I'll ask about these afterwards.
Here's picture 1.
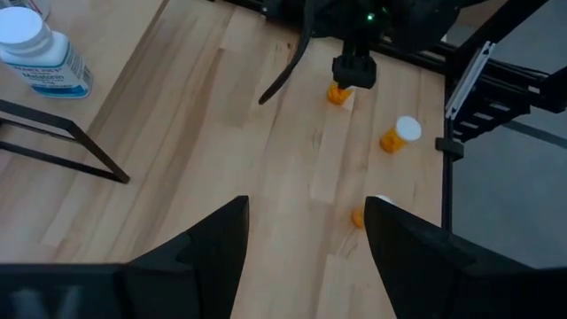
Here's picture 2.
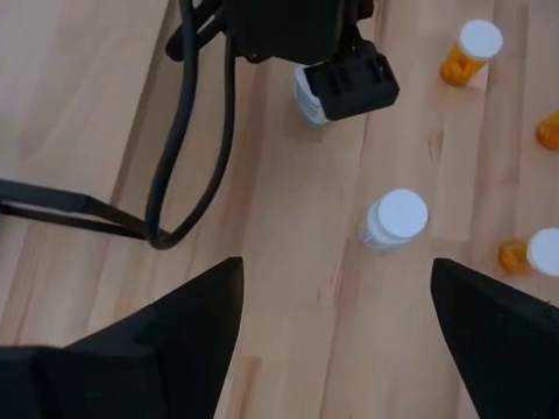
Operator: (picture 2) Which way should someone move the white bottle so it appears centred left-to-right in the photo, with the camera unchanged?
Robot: left
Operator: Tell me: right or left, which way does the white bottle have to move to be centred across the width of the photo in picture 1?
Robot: right
